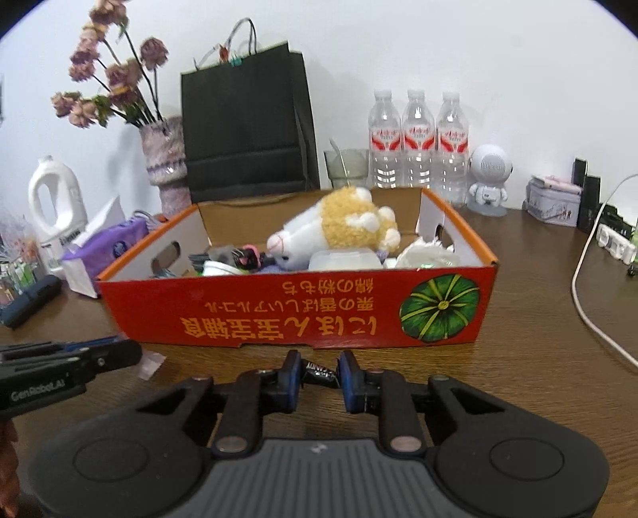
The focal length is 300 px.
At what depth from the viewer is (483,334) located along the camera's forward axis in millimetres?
221

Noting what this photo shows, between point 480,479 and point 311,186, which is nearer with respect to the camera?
point 480,479

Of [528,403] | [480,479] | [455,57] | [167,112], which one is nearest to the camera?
[480,479]

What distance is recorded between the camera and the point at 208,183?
1.782 ft

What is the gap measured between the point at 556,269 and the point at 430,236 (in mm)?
185

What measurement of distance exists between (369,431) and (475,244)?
157 millimetres

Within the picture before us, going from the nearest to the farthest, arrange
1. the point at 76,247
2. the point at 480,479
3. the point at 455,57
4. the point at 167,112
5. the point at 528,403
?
the point at 480,479
the point at 528,403
the point at 76,247
the point at 455,57
the point at 167,112

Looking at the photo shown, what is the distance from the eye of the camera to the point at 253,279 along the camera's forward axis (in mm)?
190

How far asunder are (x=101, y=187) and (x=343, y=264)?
1003mm

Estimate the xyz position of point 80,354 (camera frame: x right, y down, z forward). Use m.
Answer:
(-0.141, 0.040, 0.129)

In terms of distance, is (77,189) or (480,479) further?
(77,189)

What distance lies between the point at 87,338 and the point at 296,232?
0.886 ft

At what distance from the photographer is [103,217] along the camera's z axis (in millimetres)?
346

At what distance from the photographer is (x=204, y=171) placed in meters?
0.53

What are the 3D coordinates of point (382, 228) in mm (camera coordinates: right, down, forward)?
(62, -58, 287)

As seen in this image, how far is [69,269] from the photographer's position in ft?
1.07

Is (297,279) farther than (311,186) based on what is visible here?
No

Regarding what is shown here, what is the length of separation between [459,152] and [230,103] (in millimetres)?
431

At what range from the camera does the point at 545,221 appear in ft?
1.43

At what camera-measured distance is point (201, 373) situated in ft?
0.70

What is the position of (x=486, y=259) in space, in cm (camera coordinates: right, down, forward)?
(11.7, -2.0, 18.5)

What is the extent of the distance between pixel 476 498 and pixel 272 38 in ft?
2.34

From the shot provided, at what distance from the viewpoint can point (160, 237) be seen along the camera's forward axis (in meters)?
0.32
